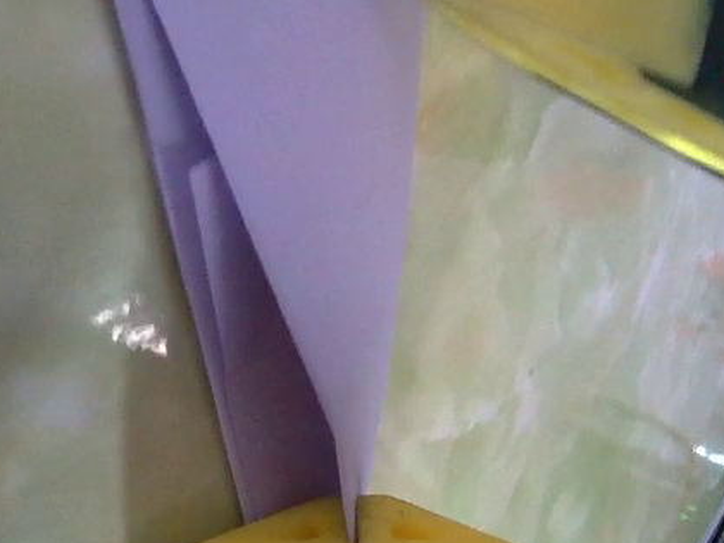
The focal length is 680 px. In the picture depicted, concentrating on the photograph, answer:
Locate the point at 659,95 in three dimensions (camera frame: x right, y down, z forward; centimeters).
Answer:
(2.7, -1.6, 6.1)

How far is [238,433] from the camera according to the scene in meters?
0.079

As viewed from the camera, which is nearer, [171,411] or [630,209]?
[171,411]

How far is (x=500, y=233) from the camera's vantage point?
0.380 ft

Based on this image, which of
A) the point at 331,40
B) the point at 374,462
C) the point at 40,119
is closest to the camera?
the point at 40,119

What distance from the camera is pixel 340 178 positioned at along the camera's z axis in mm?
83

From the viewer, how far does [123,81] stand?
0.199ft

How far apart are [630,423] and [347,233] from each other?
0.457 feet

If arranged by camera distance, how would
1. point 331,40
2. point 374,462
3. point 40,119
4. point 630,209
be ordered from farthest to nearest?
point 630,209 → point 374,462 → point 331,40 → point 40,119

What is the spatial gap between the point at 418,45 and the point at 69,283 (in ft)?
0.176

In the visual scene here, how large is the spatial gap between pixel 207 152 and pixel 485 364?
71 millimetres

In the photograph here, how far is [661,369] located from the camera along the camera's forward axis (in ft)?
0.668

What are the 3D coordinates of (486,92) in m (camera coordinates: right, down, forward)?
(0.019, -0.027, 0.104)

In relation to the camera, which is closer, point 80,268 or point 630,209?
point 80,268

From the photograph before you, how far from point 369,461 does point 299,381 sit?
0.023m

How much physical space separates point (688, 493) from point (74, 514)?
10.29 inches

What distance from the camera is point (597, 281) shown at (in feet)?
0.500

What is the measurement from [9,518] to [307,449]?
0.037 m

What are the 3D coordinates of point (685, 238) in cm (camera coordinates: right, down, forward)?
(9.2, -0.9, 19.5)

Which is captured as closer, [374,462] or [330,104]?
[330,104]

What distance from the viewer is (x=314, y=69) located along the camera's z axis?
7.6 centimetres

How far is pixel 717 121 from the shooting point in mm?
60

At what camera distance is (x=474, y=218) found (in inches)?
4.29
